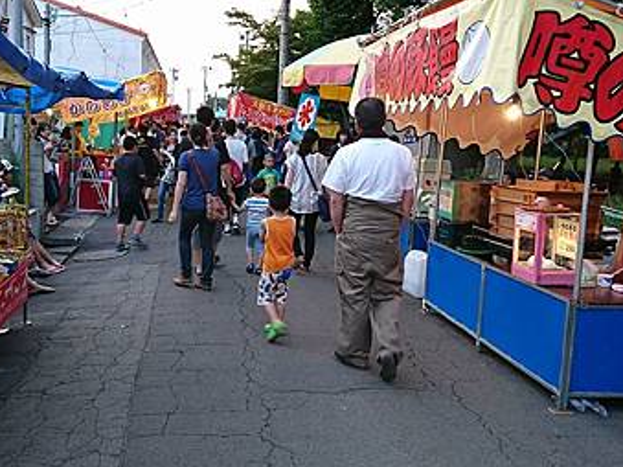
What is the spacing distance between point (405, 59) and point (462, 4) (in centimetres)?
152

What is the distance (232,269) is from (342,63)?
336cm

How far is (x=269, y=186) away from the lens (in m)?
11.8

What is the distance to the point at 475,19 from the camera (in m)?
5.42

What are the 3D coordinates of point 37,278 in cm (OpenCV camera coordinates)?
(-365, 60, 954)

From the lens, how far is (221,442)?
4611 millimetres

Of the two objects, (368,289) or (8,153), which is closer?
(368,289)

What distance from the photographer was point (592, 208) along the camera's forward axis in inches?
287

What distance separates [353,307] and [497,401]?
1276 millimetres

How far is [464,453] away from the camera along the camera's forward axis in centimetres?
470

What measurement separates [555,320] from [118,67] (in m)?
39.4

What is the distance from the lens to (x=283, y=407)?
5.22 metres

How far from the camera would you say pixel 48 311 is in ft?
25.7

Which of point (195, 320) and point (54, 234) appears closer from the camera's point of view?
point (195, 320)

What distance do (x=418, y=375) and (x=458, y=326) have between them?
59.1 inches

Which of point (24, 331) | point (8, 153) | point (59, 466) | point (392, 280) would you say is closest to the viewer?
point (59, 466)

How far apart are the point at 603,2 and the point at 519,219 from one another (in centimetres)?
191

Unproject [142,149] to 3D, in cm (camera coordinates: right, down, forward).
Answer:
(-333, -164, 1423)

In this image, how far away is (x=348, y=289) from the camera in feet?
19.8

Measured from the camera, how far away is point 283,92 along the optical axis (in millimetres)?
22282

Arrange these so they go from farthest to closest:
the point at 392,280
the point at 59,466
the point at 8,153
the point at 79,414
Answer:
the point at 8,153 → the point at 392,280 → the point at 79,414 → the point at 59,466

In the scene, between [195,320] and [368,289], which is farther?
[195,320]

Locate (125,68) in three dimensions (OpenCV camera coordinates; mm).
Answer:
(-10783, -9554, 41820)
